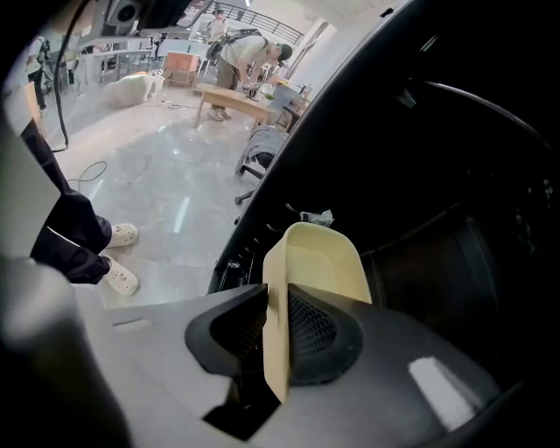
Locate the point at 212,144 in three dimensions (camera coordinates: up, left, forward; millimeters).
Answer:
(764, 679, 1152)

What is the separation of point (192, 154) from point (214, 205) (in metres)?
0.592

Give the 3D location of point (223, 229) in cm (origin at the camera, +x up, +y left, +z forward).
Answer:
(-5.9, 35.2, 79.8)

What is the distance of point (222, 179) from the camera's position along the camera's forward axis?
99.3 centimetres

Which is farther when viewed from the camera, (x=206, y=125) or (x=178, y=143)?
(x=206, y=125)

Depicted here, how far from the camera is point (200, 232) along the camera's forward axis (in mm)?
724

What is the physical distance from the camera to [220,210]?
33.57 inches

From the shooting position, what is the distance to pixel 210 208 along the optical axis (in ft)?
2.715

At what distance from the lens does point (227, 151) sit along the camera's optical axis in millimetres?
1192

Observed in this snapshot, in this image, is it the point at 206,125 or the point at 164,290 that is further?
the point at 206,125

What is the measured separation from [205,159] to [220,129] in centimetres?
69.8

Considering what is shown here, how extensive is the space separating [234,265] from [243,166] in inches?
33.84

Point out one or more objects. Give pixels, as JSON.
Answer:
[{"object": "container", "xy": [319, 262]}, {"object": "wooden table", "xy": [234, 95]}]

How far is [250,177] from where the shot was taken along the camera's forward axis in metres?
1.143

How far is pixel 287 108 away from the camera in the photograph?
77.6 centimetres

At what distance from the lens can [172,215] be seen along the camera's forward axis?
681 millimetres

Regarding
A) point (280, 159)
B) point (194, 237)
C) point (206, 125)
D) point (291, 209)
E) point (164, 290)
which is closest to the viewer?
point (280, 159)

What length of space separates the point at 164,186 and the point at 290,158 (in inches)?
39.74
